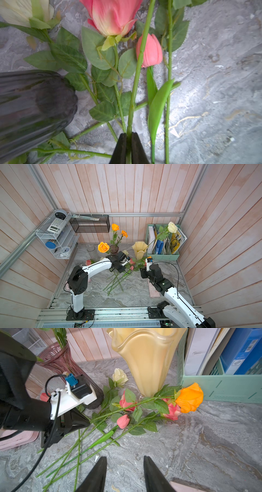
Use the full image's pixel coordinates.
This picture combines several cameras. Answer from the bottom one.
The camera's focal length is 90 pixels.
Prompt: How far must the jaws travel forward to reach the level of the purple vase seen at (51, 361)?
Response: around 0.186 metres

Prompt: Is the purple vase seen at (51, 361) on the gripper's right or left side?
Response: left

